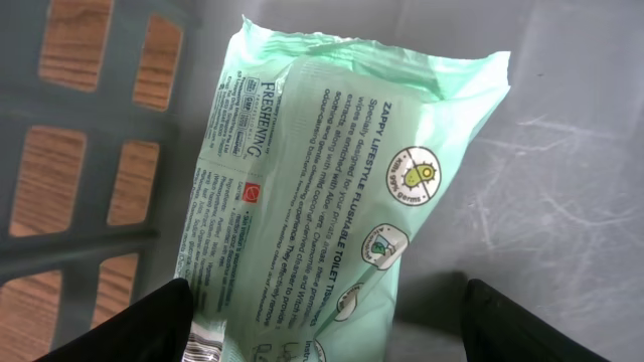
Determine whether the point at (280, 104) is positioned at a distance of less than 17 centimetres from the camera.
Yes
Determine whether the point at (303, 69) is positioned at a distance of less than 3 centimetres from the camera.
No
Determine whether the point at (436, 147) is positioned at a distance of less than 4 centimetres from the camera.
No
